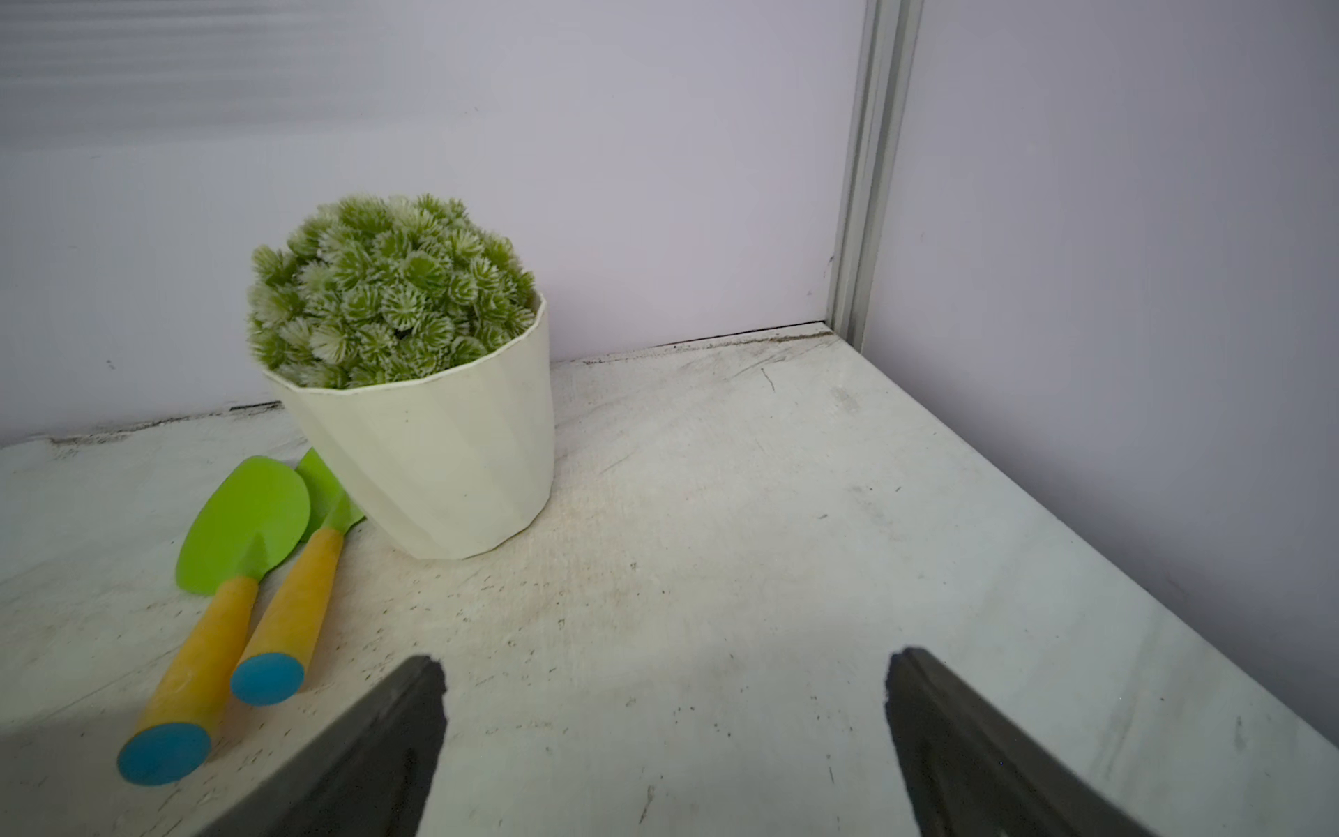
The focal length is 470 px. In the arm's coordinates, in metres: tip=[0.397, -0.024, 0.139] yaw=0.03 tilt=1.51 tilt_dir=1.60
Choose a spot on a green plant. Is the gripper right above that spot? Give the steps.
Green plant: at (392, 291)
Going straight down, the gripper lands: below the image
Offset right in the image ~ -0.123 m
Offset up in the image ~ 0.152 m
Image right, in the arm's axes = (cos(yaw), sin(yaw)) = (cos(0.03), sin(0.03)) = (1.000, 0.030)
Image up, in the arm's axes = (-sin(yaw), cos(yaw)) = (-0.030, 1.000)
Move = offset right * image right + offset up * image up = -0.123 * (1.000, 0.030) + 0.152 * (-0.030, 1.000) = (-0.128, 0.148) m
Goal = tip + move = (0.397, -0.024) + (-0.128, 0.148) = (0.269, 0.124) m
Distance to move = sqrt((-0.128)**2 + 0.148**2) = 0.196 m
Lined up (within 0.02 m)? 0.196 >= 0.02, so no
